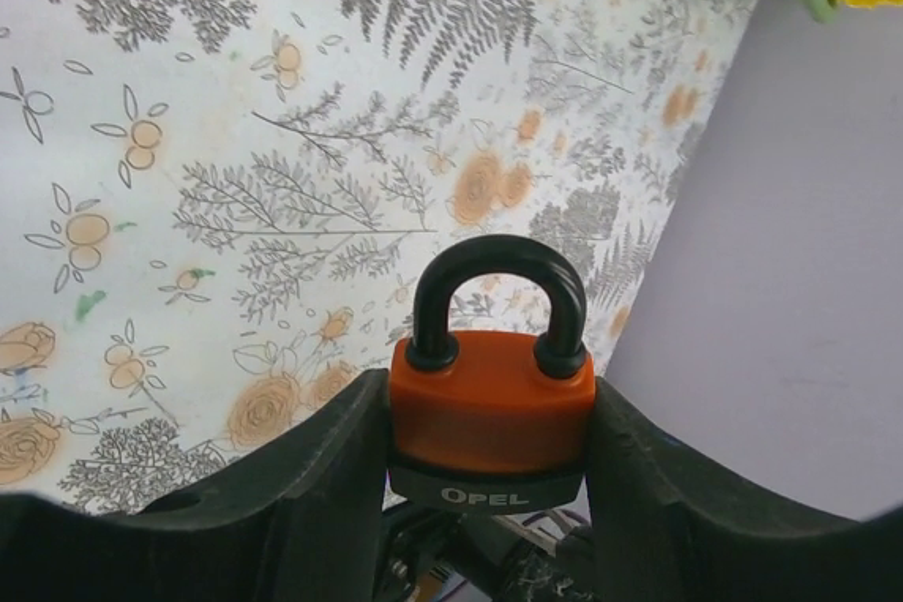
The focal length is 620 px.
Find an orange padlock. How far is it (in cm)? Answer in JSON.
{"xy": [493, 406], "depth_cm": 12.3}
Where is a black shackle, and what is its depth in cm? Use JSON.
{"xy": [493, 253], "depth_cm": 10.8}
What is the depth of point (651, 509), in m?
0.08
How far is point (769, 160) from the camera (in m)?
0.65
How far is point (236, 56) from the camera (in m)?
0.22
